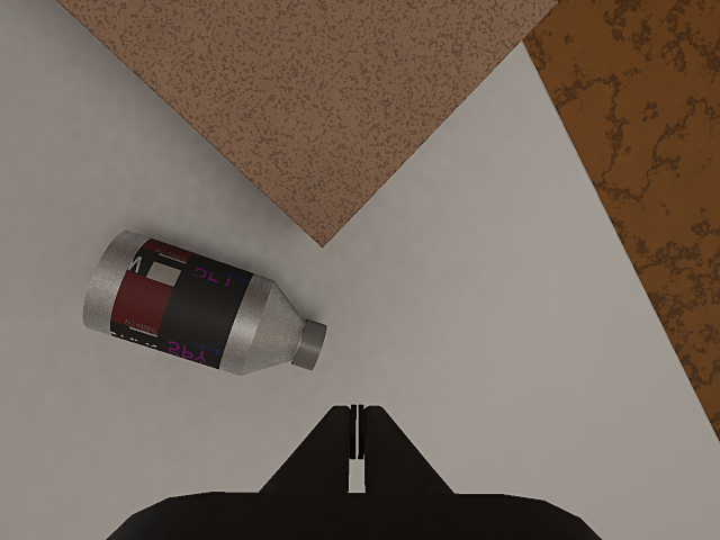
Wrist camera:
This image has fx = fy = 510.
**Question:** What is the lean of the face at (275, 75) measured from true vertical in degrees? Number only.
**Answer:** 90

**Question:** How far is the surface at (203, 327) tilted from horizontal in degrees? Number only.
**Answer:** 2

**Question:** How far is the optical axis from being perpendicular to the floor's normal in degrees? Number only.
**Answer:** 77

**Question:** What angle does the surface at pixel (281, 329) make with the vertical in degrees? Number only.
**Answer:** 46

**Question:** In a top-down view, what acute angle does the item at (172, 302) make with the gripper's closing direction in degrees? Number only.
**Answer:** 20

